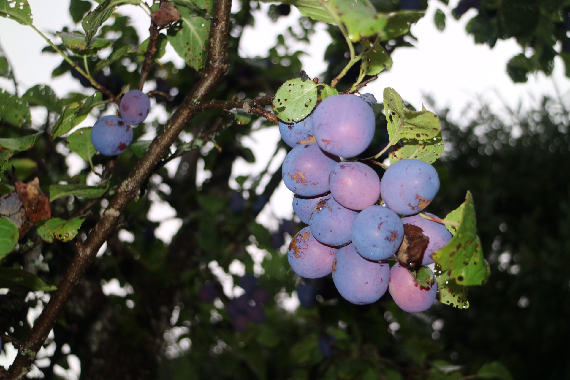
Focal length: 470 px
How far away from the viewer does the blue plum at column 343, row 125 sit?
It's roughly 8 in from the lens.

Can you tell how far the wilted leaf at column 33, row 200 is from the camera?
The depth is 11 in.

Please tell me the depth of the green leaf at column 464, row 248 as seen from the camera.
Estimated at 8 in.

the depth at the brown dried leaf at column 413, row 247?
I'd estimate 9 in.

